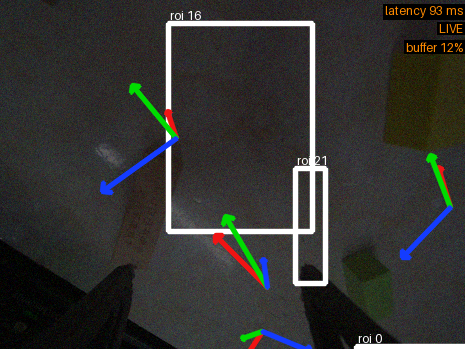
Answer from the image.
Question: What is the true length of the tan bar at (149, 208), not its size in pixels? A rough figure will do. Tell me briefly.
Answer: I'd guess 8cm.

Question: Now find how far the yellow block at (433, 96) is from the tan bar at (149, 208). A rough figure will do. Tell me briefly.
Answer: I'd say 18cm.

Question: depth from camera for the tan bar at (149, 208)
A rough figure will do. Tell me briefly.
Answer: That's 12cm.

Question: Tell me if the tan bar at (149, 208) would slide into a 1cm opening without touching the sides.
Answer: No

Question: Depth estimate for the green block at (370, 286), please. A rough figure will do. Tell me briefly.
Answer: The camera is 15cm from the green block at (370, 286).

